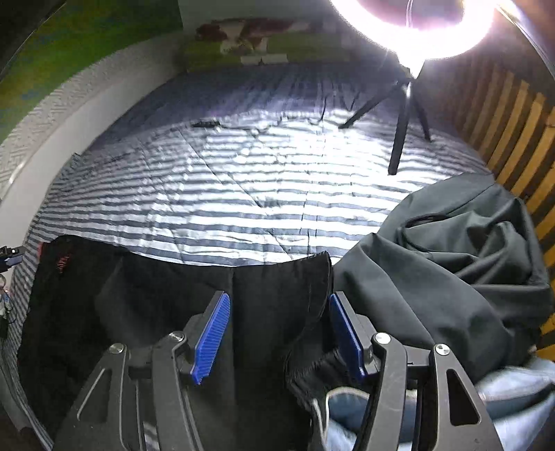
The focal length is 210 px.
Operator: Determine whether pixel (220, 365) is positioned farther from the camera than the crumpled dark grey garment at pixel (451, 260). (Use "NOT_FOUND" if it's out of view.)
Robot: yes
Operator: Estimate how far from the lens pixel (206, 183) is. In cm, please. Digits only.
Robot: 30.1
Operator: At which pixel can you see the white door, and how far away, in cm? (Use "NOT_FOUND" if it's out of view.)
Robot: NOT_FOUND
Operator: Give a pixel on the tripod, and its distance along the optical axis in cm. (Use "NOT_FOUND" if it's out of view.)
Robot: (402, 115), 22.6 centimetres
